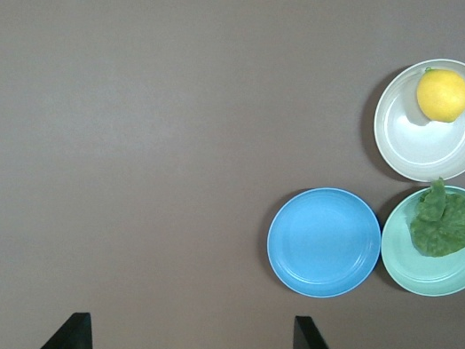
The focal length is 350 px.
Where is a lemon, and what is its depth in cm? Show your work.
Pixel: (444, 94)
Edges: (440, 120), (445, 69)
Size in pixels = sqrt((445 - 440)^2 + (120 - 69)^2) = 51 px
Real size: about 7.7 cm
Depth = focal length * real size / size in pixels = 350 * 7.7 / 51 = 52.8 cm
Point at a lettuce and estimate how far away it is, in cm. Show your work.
Pixel: (439, 227)
Edges: (440, 178), (440, 256)
Size in pixels = 256 - 178 = 78 px
Real size: about 14.0 cm
Depth = focal length * real size / size in pixels = 350 * 14.0 / 78 = 62.8 cm
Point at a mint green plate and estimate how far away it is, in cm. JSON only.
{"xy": [423, 274], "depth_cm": 61.8}
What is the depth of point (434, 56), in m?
0.57
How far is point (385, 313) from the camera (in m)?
0.64
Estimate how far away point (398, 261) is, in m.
0.61
